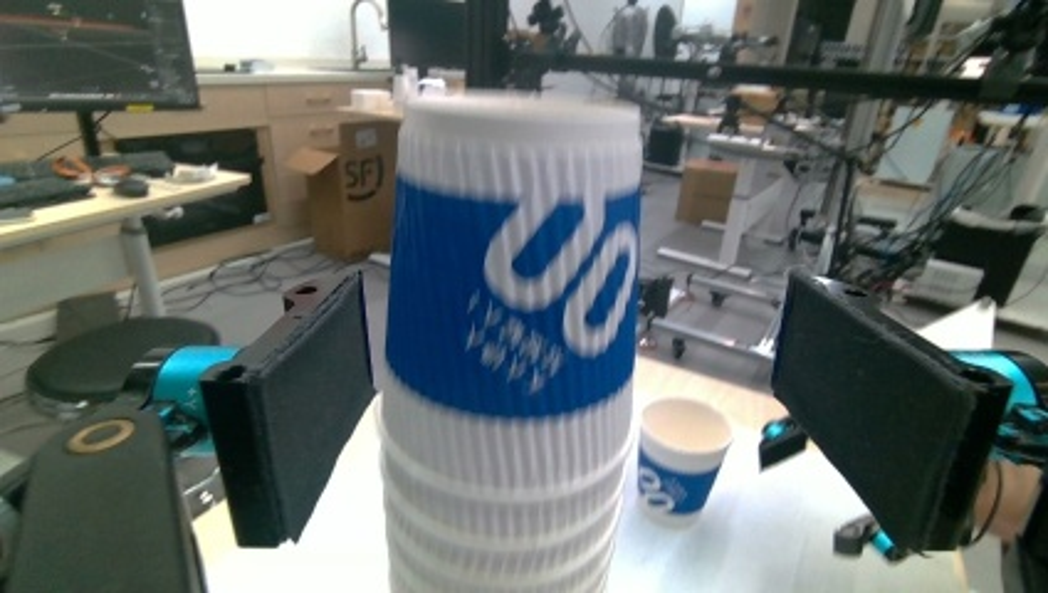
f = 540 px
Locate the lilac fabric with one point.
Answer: I can't find the lilac fabric in this picture.
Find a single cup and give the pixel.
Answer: x=678, y=458
